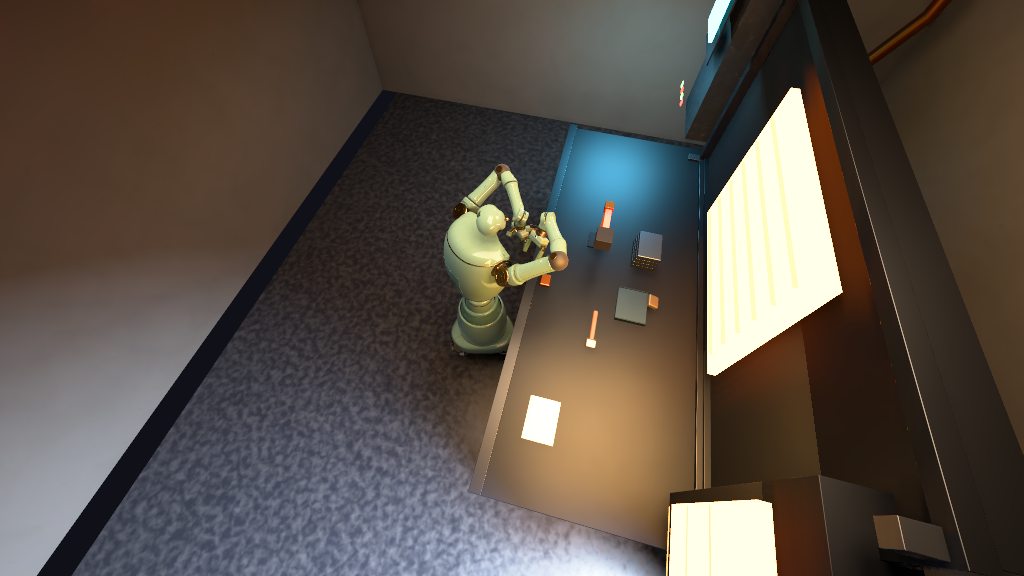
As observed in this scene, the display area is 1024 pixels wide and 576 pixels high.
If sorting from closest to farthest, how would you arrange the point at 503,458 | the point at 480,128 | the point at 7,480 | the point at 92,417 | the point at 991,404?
the point at 991,404, the point at 503,458, the point at 7,480, the point at 92,417, the point at 480,128

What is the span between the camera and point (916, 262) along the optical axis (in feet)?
3.467

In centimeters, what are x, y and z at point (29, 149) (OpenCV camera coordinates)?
(-234.3, -67.2, 186.6)

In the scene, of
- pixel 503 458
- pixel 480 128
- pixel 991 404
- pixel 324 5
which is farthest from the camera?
pixel 480 128

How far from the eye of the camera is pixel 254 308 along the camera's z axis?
3.207 meters

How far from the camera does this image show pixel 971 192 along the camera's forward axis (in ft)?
7.858

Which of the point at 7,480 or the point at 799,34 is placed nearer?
the point at 799,34

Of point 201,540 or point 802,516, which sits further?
point 201,540

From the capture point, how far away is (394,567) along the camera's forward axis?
2335mm

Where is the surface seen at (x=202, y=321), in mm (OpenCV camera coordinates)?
(-2421, 262, 3006)

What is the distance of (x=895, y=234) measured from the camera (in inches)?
42.51

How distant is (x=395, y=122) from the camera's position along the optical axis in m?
4.438

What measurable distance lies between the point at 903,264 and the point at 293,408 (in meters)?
3.317

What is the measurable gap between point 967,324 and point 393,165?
4175 millimetres

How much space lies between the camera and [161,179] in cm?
248.2

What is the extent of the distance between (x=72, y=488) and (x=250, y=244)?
191.6 cm

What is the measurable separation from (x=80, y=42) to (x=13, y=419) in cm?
199.6

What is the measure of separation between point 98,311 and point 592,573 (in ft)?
11.041

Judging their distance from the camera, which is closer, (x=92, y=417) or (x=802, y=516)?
(x=802, y=516)

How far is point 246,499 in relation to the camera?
8.222 feet

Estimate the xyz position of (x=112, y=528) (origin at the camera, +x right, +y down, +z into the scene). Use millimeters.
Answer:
(-2512, 1512, 2416)

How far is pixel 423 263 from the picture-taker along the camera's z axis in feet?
11.340

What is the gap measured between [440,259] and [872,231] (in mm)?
2918
